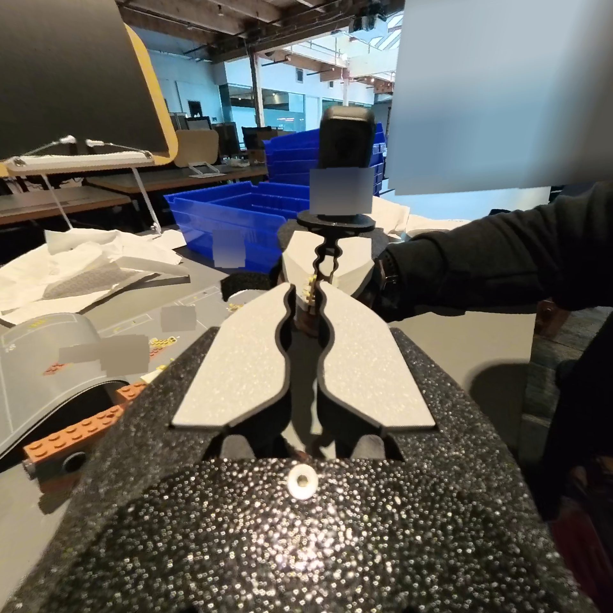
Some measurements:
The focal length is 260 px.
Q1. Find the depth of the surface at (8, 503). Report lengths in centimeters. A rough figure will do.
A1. About 16 centimeters.

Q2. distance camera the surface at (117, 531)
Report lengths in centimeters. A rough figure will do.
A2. About 4 centimeters.

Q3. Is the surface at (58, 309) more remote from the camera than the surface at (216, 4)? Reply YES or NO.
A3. NO.

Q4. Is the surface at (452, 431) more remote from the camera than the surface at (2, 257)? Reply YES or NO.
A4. NO.

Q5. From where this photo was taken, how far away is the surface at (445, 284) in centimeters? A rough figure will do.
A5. About 30 centimeters.

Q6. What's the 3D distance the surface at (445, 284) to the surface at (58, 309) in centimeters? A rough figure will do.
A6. About 48 centimeters.

